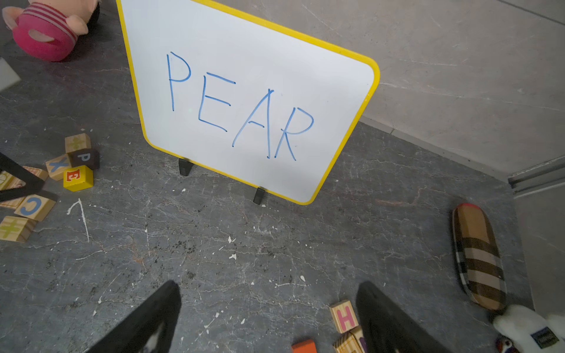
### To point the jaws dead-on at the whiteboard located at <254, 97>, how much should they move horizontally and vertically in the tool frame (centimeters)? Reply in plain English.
The move is 2.5 centimeters left and 6.0 centimeters up.

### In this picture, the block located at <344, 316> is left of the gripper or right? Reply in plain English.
Right, I think.

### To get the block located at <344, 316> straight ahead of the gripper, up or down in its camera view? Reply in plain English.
Camera frame says down.

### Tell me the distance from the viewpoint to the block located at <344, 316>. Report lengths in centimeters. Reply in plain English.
Looks like 28.1 centimeters.

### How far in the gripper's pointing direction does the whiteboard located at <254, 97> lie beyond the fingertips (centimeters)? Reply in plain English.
Estimated 19.9 centimeters.

